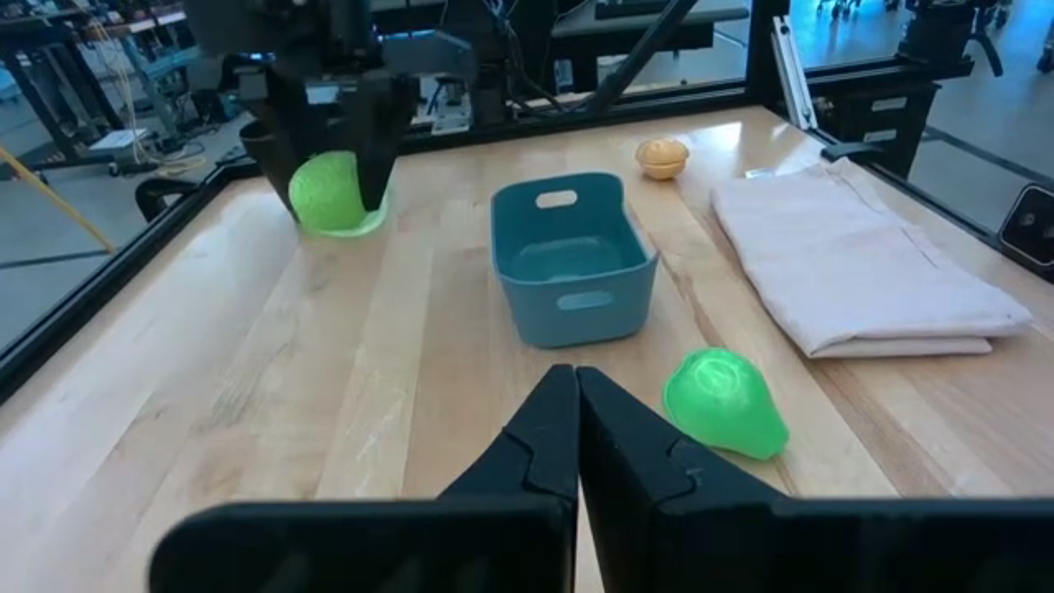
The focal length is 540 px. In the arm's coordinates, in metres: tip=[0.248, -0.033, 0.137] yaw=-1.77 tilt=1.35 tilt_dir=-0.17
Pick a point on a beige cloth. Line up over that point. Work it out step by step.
Beige cloth: at (865, 294)
Going straight down, the gripper lands: below the picture
Offset right in the picture ~ 0.190 m
Offset up in the picture ~ 0.205 m
Picture right, in the arm's axes = (cos(yaw), sin(yaw)) = (cos(-1.77), sin(-1.77)) = (-0.198, -0.980)
Picture up, in the arm's axes = (-sin(yaw), cos(yaw)) = (0.980, -0.198)
Move = offset right * picture right + offset up * picture up = 0.190 * (-0.198, -0.980) + 0.205 * (0.980, -0.198) = (0.163, -0.227) m
Goal = tip + move = (0.248, -0.033) + (0.163, -0.227) = (0.411, -0.260) m
Distance to move = sqrt(0.163**2 + (-0.227)**2) = 0.279 m
Lined up already (within 0.02 m)? 0.279 >= 0.02, so no
